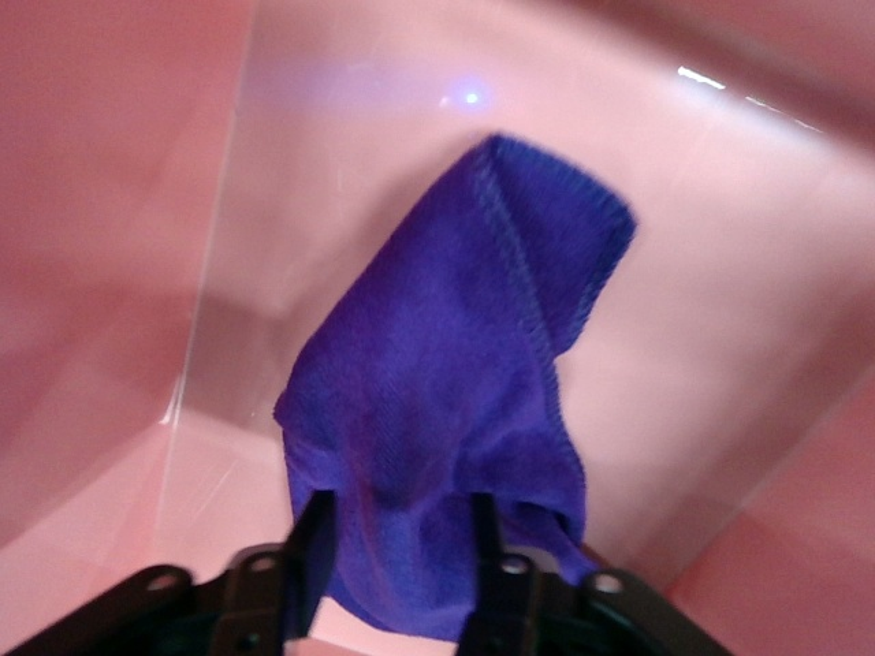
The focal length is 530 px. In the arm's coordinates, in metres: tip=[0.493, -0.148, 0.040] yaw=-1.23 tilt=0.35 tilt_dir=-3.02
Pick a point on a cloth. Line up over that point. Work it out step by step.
Cloth: at (458, 453)
Where the gripper would land: (409, 504)
Offset right in the picture ≈ 0.016 m
Offset up in the picture ≈ 0.009 m
Picture right, in the arm's axes = (cos(yaw), sin(yaw)) = (cos(-1.23), sin(-1.23)) = (0.334, -0.942)
Picture up, in the arm's axes = (-sin(yaw), cos(yaw)) = (0.942, 0.334)
Move = offset right × picture right + offset up × picture up = 0.016 × (0.334, -0.942) + 0.009 × (0.942, 0.334) = (0.014, -0.012) m
New position = tip + move = (0.493, -0.148) + (0.014, -0.012) = (0.507, -0.160) m
Length of the move = √(0.014² + (-0.012)²) = 0.018 m
Lined up to begin with (within 0.02 m)? 0.018 < 0.02, so yes
